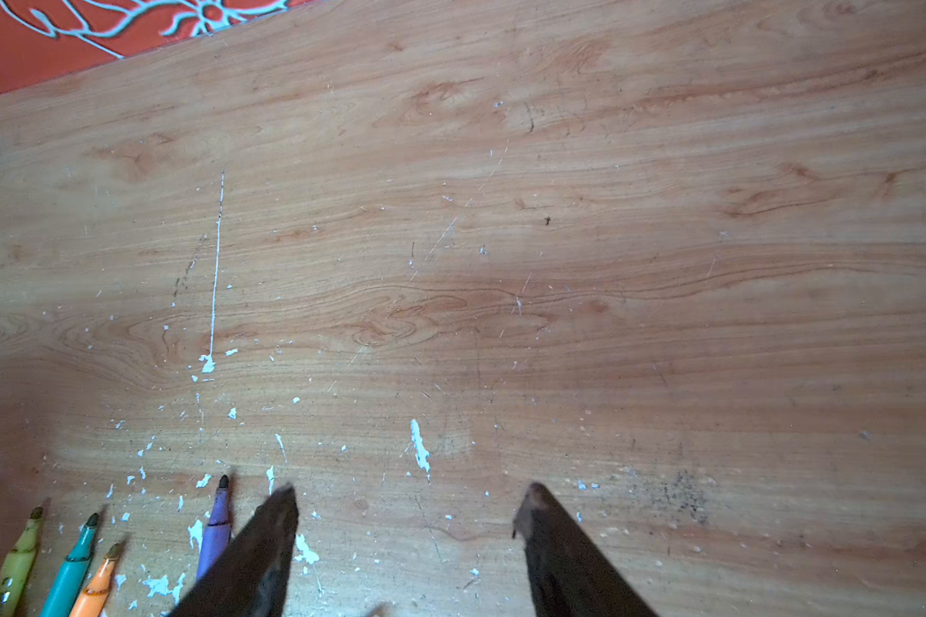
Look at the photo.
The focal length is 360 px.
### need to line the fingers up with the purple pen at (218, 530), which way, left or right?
The answer is left.

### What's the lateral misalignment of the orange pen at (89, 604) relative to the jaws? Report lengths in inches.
Estimate: 8.0 inches left.

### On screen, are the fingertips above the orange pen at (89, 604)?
Yes.

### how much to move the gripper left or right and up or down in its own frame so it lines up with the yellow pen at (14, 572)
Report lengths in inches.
The alignment correction needed for the yellow pen at (14, 572) in the gripper's own frame is 10.9 inches left and 7.5 inches down.

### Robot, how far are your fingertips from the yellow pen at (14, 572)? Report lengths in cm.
Estimated at 34.6 centimetres.

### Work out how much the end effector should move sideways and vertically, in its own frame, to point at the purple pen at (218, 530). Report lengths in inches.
The gripper should go 4.6 inches left and 5.3 inches down.

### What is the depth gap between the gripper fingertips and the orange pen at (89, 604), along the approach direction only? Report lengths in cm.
Roughly 6.4 centimetres.

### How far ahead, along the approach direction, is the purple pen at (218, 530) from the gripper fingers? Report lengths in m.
I'd say 0.080 metres.

